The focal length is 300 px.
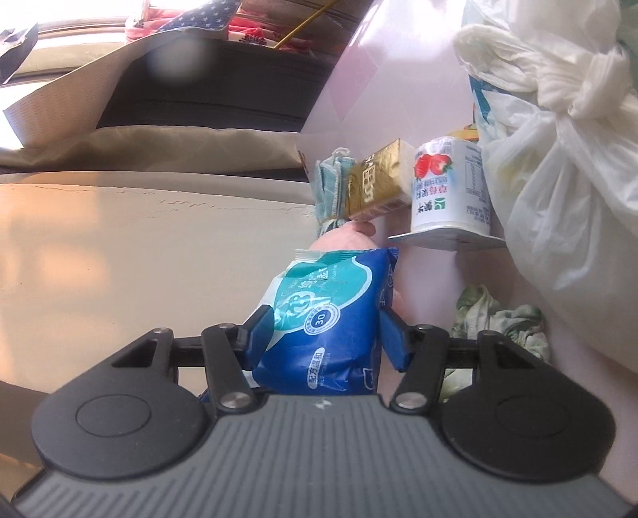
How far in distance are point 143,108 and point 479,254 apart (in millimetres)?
556

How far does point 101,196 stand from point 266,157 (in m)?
0.26

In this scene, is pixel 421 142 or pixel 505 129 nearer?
pixel 505 129

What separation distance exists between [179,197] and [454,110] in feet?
1.12

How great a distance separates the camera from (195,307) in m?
0.33

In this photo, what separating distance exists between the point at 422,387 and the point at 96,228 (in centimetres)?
39.8

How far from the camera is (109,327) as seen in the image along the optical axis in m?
0.27

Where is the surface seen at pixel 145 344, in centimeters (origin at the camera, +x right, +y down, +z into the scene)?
(-5.4, 2.9, 7.3)

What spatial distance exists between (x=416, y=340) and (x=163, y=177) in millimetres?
400

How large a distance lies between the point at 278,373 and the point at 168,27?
784mm

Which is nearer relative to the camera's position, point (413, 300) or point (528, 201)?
point (528, 201)

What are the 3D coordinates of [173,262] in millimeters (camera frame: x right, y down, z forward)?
(-188, 21, 332)

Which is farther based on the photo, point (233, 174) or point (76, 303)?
point (233, 174)

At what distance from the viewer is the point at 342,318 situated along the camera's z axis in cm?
11.6

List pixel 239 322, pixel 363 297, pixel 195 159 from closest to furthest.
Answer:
pixel 363 297
pixel 239 322
pixel 195 159

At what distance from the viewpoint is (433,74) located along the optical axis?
0.21 m

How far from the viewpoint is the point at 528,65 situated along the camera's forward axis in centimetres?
7.0

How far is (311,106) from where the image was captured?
2.000 ft

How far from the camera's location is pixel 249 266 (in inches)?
14.73

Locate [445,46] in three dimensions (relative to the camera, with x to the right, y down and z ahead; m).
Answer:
(0.100, -0.169, 0.195)

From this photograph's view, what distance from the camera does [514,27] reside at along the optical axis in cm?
6.6

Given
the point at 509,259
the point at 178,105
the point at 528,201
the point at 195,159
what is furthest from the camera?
the point at 178,105

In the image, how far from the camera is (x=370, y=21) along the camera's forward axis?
0.966 feet
